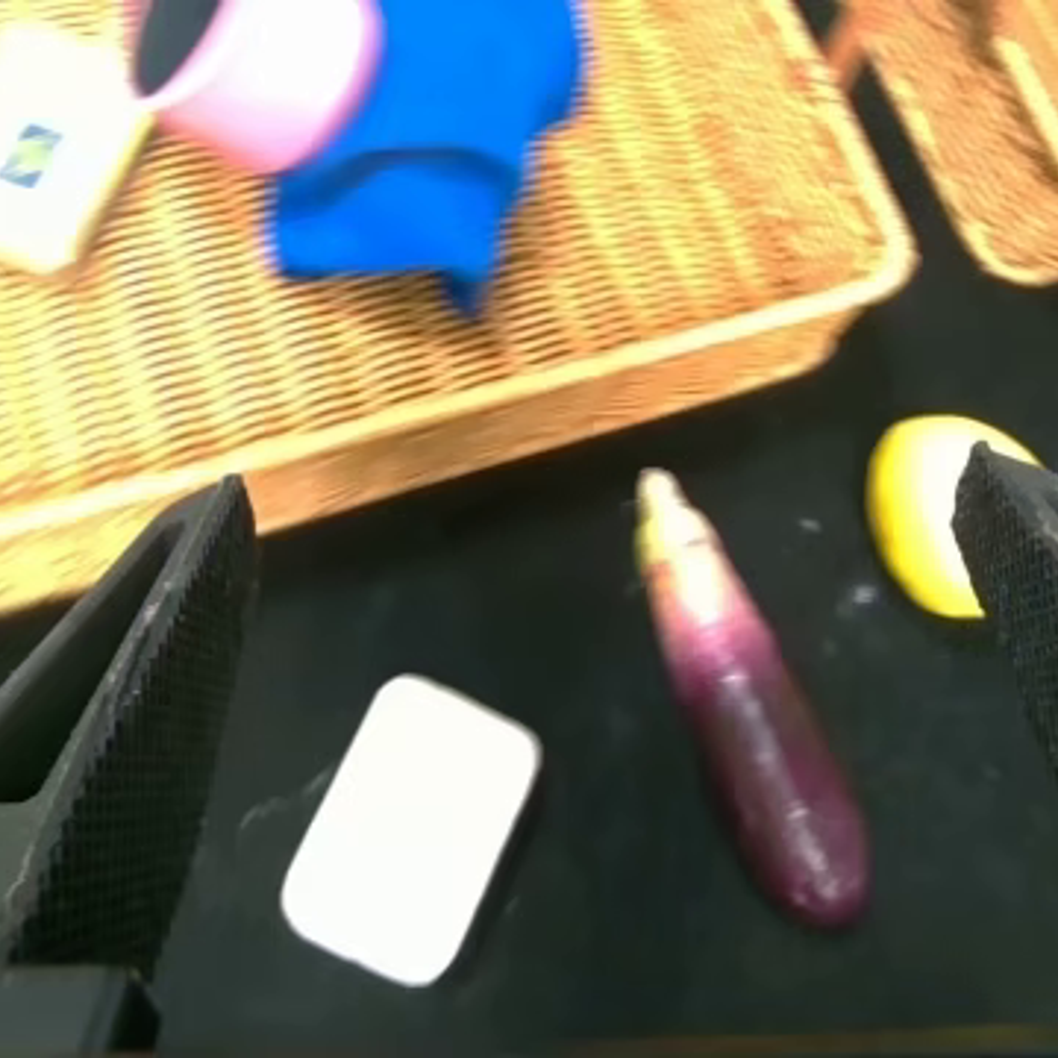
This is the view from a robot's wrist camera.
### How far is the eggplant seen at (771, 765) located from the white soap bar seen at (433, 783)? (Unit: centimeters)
11 centimeters

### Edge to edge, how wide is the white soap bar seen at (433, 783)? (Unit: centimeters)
6 centimeters

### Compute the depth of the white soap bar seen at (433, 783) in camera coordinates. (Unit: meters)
0.32 meters

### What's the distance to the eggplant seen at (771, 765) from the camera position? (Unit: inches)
13 inches

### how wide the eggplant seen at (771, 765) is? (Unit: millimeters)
39 millimeters

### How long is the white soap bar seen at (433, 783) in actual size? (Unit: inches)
3 inches

